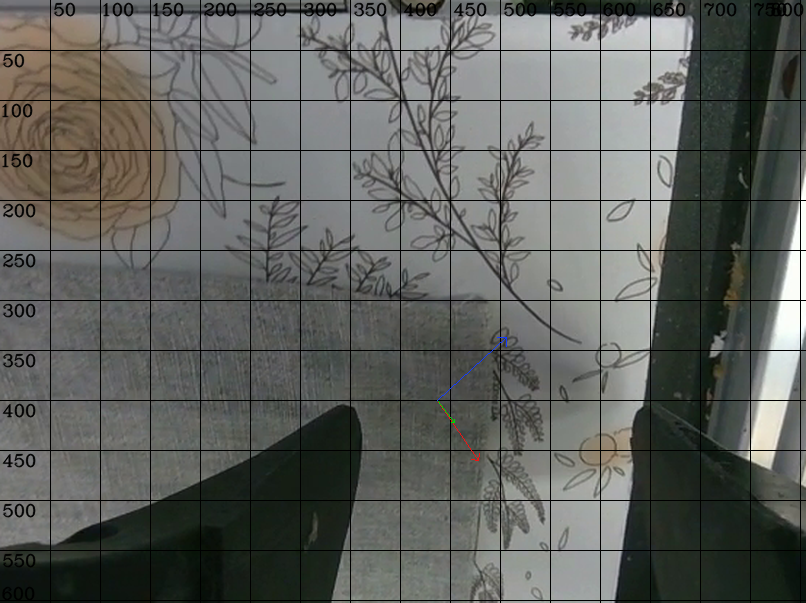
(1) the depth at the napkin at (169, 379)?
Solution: 14.8 centimeters
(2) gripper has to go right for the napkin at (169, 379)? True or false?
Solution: false
